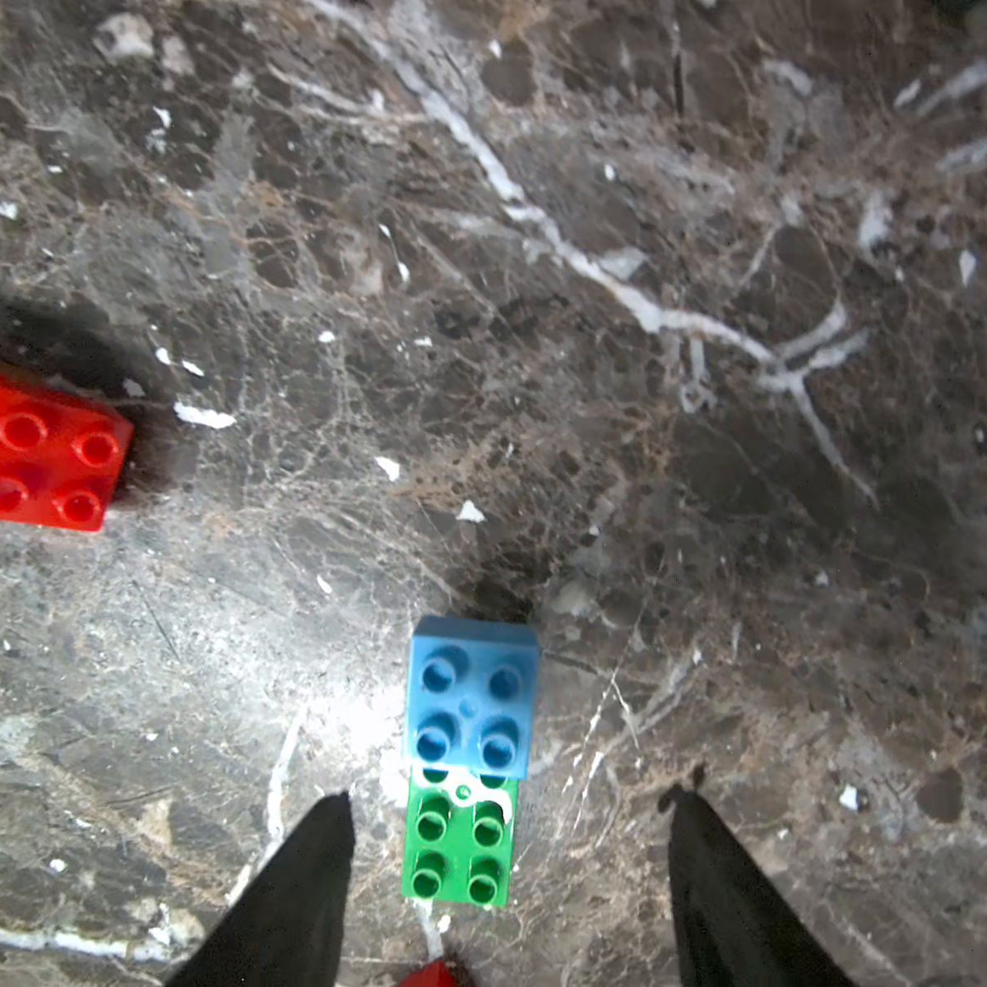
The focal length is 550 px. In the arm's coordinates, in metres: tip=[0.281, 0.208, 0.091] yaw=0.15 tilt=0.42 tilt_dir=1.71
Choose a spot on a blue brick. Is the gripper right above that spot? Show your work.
Blue brick: pixel (473, 696)
Where the gripper would land: (504, 722)
Offset right in the picture ≈ -0.007 m
Offset up in the picture ≈ 0.005 m
Picture right, in the arm's axes = (cos(yaw), sin(yaw)) = (cos(0.15), sin(0.15)) = (0.989, 0.149)
Picture up, in the arm's axes = (-sin(yaw), cos(yaw)) = (-0.149, 0.989)
Move = offset right * picture right + offset up * picture up = -0.007 * (0.989, 0.149) + 0.005 * (-0.149, 0.989) = (-0.008, 0.004) m
Goal = tip + move = (0.281, 0.208) + (-0.008, 0.004) = (0.273, 0.212) m
Length of the move = sqrt((-0.008)^2 + 0.004^2) = 0.009 m
Lined up (within 0.02 m)? 0.009 < 0.02, so yes
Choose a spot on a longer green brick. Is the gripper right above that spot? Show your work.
Longer green brick: pixel (460, 845)
Where the gripper would land: (504, 722)
Offset right in the picture ≈ -0.012 m
Offset up in the picture ≈ -0.041 m
Picture right, in the arm's axes = (cos(yaw), sin(yaw)) = (cos(0.15), sin(0.15)) = (0.989, 0.149)
Picture up, in the arm's axes = (-sin(yaw), cos(yaw)) = (-0.149, 0.989)
Move = offset right * picture right + offset up * picture up = -0.012 * (0.989, 0.149) + (-0.041) * (-0.149, 0.989) = (-0.006, -0.042) m
Goal = tip + move = (0.281, 0.208) + (-0.006, -0.042) = (0.275, 0.166) m
Length of the move = sqrt((-0.006)^2 + (-0.042)^2) = 0.042 m
Lined up (within 0.02 m)? 0.042 >= 0.02, so no
